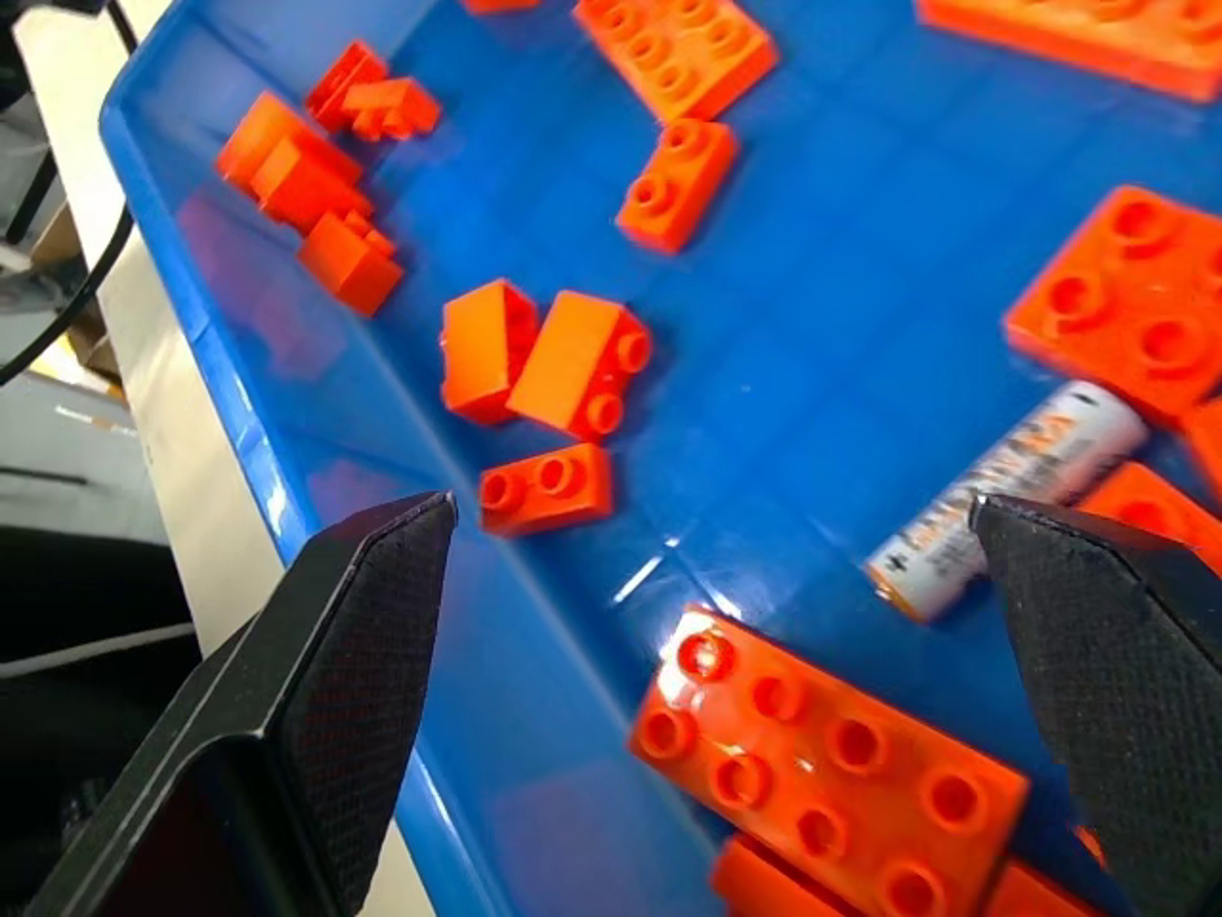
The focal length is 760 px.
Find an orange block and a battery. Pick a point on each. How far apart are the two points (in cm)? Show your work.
Orange block: at (892, 812), depth ≈ 11.5 cm
Battery: at (1072, 440), depth ≈ 12.1 cm
Difference across the image ≈ 6.5 cm
Depth difference = 12.1 − 11.5 = 0.6 cm
Straight-line distance = √(difference across the image² + depth difference²) = √(6.5² + 0.6²) = 6.5 cm
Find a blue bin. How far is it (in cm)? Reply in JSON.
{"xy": [833, 371], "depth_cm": 15.5}
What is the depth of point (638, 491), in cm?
17.0
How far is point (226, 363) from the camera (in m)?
0.167
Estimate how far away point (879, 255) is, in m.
0.158
